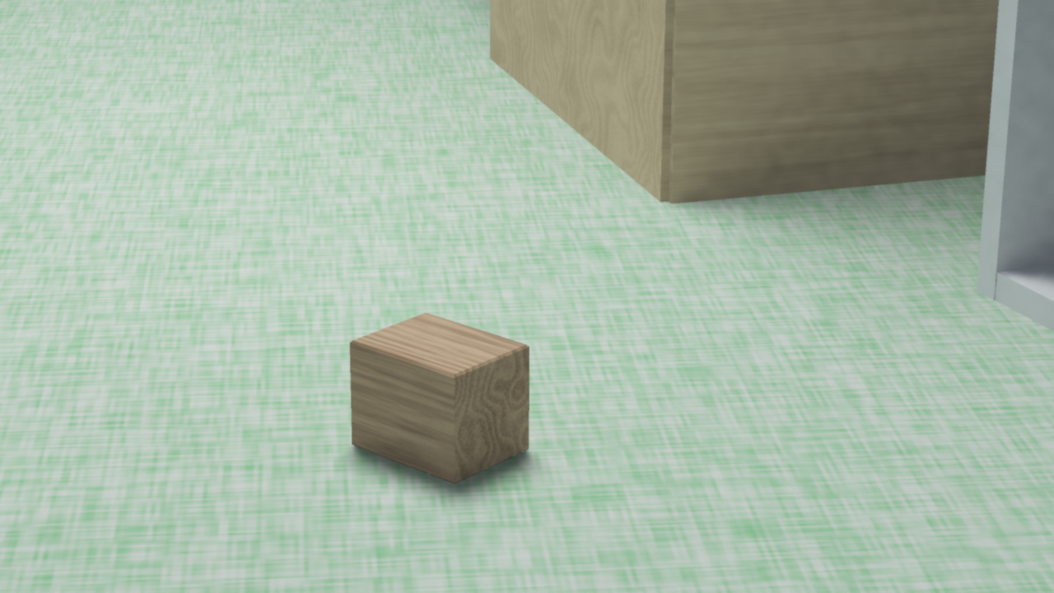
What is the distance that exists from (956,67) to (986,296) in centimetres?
15.4

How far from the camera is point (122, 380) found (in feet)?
2.46

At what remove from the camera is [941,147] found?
0.96m

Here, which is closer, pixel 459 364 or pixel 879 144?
pixel 459 364

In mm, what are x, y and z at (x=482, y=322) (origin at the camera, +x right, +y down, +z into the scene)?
(-16, 9, 804)

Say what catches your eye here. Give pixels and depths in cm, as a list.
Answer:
- block (440, 396): 67.0 cm

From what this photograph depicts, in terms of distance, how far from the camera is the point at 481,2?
1281 mm

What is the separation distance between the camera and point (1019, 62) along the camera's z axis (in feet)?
2.62

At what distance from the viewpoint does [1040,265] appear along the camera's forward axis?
832 millimetres

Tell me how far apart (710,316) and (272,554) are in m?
0.23

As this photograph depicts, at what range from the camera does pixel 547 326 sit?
2.627 feet

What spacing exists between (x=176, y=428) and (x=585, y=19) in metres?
0.36

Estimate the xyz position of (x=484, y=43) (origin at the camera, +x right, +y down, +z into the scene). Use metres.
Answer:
(-0.022, -0.132, 1.190)

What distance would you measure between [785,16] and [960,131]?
0.325 ft

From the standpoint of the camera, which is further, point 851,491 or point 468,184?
point 468,184

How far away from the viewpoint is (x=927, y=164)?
0.96 m

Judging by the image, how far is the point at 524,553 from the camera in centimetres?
63.5

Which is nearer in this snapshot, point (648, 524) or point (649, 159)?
point (648, 524)
